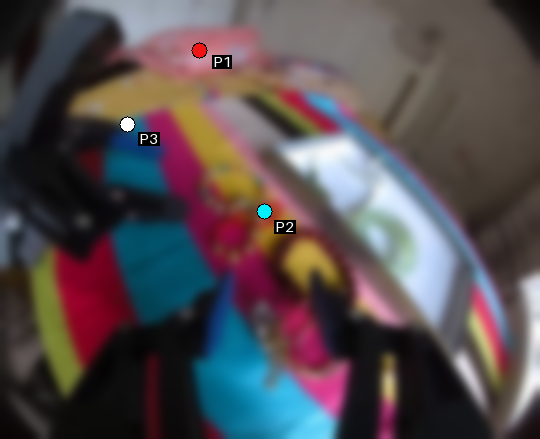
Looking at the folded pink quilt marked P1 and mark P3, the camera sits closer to mark P3.
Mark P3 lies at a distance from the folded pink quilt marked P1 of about 0.789 metres.
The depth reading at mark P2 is 0.163 metres.
